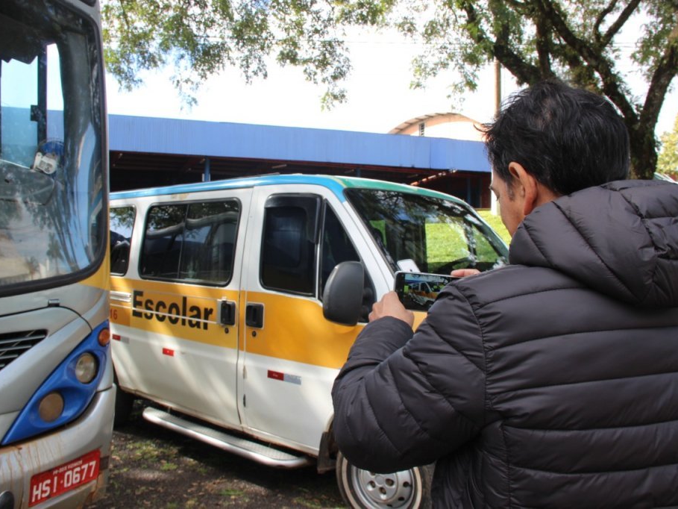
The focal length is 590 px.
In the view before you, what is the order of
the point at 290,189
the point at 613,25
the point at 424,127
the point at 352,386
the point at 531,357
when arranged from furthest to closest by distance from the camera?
the point at 424,127, the point at 613,25, the point at 290,189, the point at 352,386, the point at 531,357

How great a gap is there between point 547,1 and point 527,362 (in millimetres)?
9402

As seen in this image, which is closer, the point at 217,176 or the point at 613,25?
the point at 613,25

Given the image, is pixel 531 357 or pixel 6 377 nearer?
pixel 531 357

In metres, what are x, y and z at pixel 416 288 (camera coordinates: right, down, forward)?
(0.32, 0.14, 2.45)

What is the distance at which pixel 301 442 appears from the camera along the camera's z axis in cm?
385

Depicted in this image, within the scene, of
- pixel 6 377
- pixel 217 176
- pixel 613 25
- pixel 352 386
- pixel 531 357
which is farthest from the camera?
pixel 217 176

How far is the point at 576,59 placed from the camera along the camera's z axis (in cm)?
972

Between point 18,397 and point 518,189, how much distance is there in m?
2.39

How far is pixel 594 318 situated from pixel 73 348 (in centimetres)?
252

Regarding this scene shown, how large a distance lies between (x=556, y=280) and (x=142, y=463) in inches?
177

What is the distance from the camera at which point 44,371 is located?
2754 mm

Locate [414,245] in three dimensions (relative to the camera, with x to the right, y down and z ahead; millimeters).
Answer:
(509, -58, 4004)

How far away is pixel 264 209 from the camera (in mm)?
4259

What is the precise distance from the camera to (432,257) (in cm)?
407

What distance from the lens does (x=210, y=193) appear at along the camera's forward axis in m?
4.73

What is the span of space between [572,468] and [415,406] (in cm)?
32

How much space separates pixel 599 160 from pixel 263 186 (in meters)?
3.20

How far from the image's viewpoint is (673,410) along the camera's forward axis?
4.04 feet

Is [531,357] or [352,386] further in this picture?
[352,386]

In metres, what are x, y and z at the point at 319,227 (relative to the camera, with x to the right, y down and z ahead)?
(-0.13, -0.18, 3.91)

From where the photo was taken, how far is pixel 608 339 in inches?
46.7

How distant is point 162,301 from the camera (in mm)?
4911
